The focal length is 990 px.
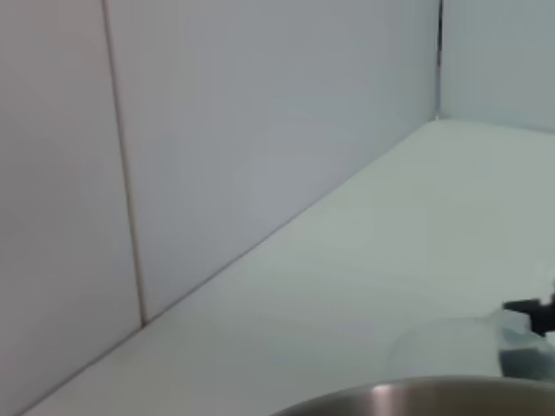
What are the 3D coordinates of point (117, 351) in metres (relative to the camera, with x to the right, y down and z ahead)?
(-0.088, 0.079, 0.557)

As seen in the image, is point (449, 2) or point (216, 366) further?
point (449, 2)

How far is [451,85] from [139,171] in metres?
0.390

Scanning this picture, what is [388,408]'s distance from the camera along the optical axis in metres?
0.366

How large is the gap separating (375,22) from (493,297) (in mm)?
251

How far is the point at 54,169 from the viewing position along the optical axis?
495 mm

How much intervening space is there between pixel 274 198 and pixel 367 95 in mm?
133

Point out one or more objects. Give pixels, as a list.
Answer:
- clear grain cup [464,346]

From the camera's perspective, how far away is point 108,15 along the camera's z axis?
0.504m

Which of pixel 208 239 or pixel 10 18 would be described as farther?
pixel 208 239

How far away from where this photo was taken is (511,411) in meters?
0.365

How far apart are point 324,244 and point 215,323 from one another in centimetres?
11.5

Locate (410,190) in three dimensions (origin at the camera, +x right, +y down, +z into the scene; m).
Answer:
(0.098, -0.013, 0.734)

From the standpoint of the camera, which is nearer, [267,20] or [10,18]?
[10,18]

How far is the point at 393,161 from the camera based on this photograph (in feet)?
2.585

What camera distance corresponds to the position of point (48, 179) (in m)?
0.493

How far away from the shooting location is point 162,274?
585 mm

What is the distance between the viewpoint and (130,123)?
21.01 inches
